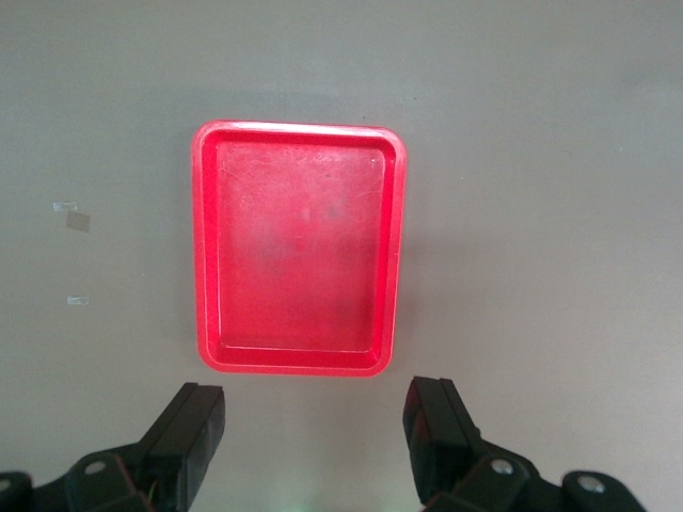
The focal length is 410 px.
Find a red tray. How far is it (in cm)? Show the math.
Pixel: (300, 249)
Opposite edges: (290, 373), (300, 124)
Apparent size = √((300 − 290)² + (373 − 124)²) = 249 px
Real size ≈ 33.0 cm
Distance from the camera = focal length × real size ÷ apparent size = 410 × 33.0 ÷ 249 = 54.3 cm
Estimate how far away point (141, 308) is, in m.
0.577
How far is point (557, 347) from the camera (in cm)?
59.8
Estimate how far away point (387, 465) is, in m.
0.638
